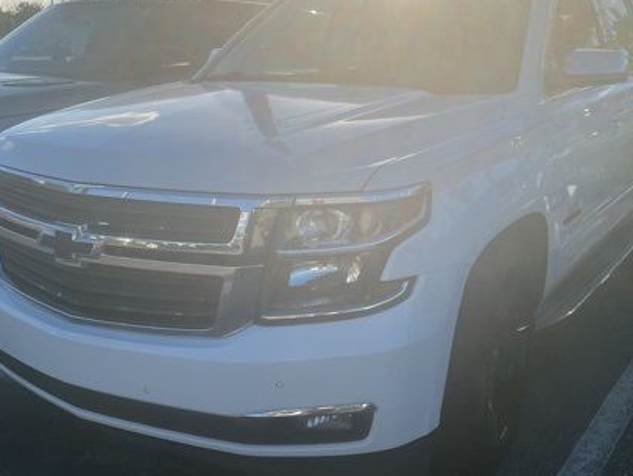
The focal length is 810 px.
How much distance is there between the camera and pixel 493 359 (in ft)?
9.12

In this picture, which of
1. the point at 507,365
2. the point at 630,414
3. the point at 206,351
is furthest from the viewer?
the point at 630,414

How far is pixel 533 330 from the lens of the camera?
3217 millimetres

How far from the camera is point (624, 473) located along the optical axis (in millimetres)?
3068

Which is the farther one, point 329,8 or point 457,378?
point 329,8

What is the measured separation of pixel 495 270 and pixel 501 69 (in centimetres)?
104

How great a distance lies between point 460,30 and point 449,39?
0.22 ft

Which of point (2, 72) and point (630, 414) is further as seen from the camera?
point (2, 72)

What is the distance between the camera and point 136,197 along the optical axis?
2.38 m

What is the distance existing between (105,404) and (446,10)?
7.45 feet

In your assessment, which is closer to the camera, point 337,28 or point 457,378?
point 457,378

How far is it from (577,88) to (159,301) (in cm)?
209

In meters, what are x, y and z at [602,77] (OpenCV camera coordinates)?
(1.16, -0.65, 3.21)

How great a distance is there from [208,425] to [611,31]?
3277 millimetres

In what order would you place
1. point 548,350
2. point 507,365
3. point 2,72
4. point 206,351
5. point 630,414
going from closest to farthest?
point 206,351, point 507,365, point 630,414, point 548,350, point 2,72

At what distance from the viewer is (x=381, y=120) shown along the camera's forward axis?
2.73m

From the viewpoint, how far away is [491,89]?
3.18 meters

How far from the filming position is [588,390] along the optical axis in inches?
149

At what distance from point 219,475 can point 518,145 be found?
1644mm

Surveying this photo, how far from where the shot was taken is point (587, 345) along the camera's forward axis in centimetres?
435

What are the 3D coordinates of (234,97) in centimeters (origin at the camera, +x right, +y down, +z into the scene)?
(-32, -56, 324)

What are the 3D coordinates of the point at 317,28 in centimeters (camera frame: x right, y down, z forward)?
(1, -106, 409)

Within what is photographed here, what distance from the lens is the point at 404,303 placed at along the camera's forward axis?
2260mm
